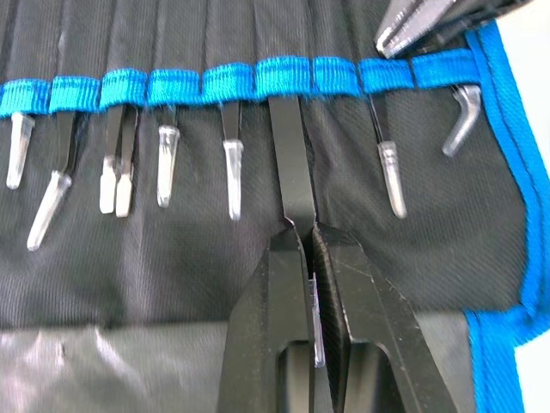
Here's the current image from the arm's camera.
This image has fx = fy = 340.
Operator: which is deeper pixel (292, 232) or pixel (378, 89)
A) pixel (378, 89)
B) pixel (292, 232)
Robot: A) pixel (378, 89)
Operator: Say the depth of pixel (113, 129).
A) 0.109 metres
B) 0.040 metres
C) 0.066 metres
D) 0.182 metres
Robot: A) 0.109 metres
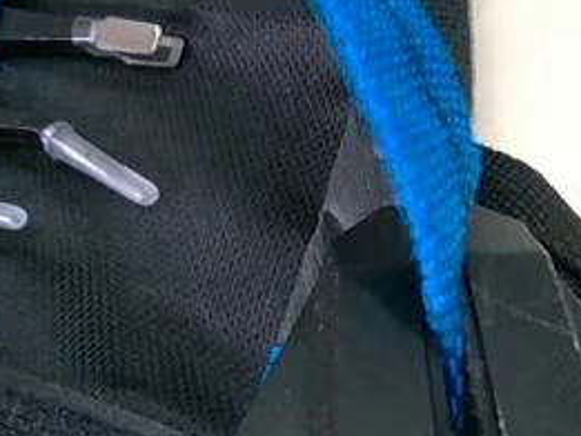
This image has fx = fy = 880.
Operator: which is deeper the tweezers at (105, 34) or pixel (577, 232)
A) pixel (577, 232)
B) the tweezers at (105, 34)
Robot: B) the tweezers at (105, 34)
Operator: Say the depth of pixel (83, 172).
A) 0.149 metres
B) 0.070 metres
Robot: A) 0.149 metres
